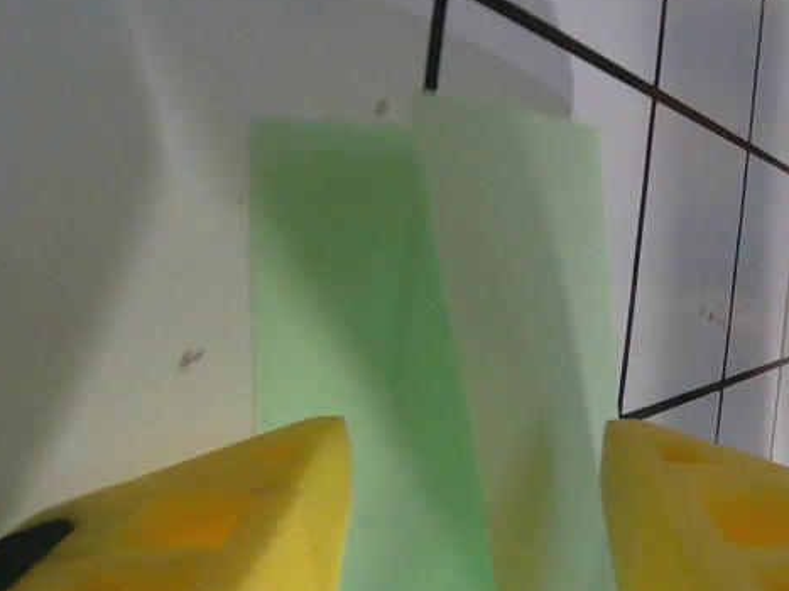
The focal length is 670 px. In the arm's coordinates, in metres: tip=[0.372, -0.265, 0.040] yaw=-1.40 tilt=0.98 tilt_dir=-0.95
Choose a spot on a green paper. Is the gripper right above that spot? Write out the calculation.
Green paper: at (348, 298)
Spot straight below the gripper: (331, 403)
Gap right in the picture ≈ 0.004 m
Gap up in the picture ≈ 0.018 m
Picture right, in the arm's axes = (cos(yaw), sin(yaw)) = (cos(-1.40), sin(-1.40)) = (0.170, -0.985)
Picture up, in the arm's axes = (-sin(yaw), cos(yaw)) = (0.985, 0.170)
Move = gap right * picture right + gap up * picture up = 0.004 * (0.170, -0.985) + 0.018 * (0.985, 0.170) = (0.018, -0.001) m
Goal = tip + move = (0.372, -0.265) + (0.018, -0.001) = (0.390, -0.266) m
Distance to move = sqrt(0.018^2 + (-0.001)^2) = 0.018 m
Lined up (within 0.02 m)? 0.018 < 0.02, so yes
